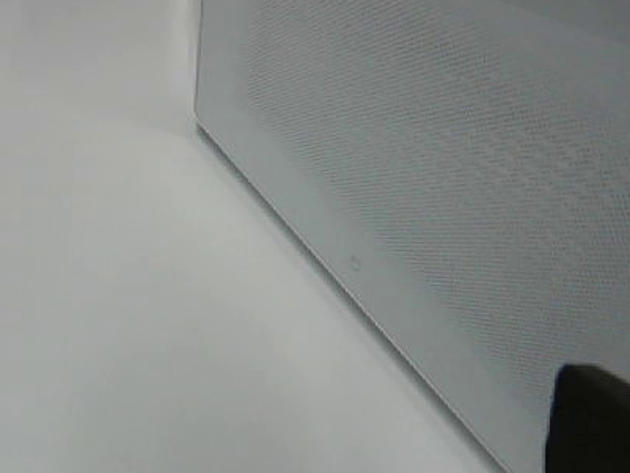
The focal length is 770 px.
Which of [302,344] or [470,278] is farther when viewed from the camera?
[302,344]

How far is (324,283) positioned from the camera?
0.447 m

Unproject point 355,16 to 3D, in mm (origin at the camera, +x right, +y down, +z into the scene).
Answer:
(18, -98, 348)

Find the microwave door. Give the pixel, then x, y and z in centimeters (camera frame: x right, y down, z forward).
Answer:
(453, 164), at (5.8, -3.1, 33.3)

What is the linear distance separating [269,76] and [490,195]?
15.5cm

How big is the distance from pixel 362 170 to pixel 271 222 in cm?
10.2

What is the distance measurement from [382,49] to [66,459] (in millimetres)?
234

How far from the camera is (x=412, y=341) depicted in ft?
1.338

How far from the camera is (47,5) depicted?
0.586m

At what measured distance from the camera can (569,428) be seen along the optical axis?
0.390ft

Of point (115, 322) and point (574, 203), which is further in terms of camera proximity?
point (115, 322)

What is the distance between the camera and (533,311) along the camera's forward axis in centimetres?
32.9

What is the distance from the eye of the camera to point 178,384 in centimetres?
38.8

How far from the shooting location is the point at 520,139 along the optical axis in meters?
0.300

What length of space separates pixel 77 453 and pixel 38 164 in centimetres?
19.9

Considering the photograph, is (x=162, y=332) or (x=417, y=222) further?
(x=162, y=332)

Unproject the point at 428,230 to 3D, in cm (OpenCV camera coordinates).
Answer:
(5.2, -0.3, 36.2)

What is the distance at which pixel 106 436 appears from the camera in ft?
1.192
